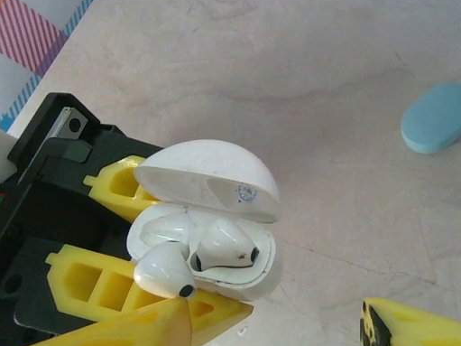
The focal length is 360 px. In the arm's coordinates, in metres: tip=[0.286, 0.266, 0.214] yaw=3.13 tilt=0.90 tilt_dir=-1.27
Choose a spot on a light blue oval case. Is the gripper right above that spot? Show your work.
Light blue oval case: at (439, 116)
Spot straight below the gripper: (372, 322)
Gap right in the image: about 0.071 m
Gap up in the image: about 0.146 m
Image right, in the arm's axes = (cos(yaw), sin(yaw)) = (cos(3.13), sin(3.13)) = (-1.000, 0.012)
Image up, in the arm's axes = (-sin(yaw), cos(yaw)) = (-0.012, -1.000)
Move = gap right * image right + gap up * image up = 0.071 * (-1.000, 0.012) + 0.146 * (-0.012, -1.000) = (-0.073, -0.145) m
New position = tip + move = (0.286, 0.266) + (-0.073, -0.145) = (0.213, 0.121) m
Distance to move = sqrt((-0.073)^2 + (-0.145)^2) = 0.162 m
Lined up (within 0.02 m)? 0.162 >= 0.02, so no
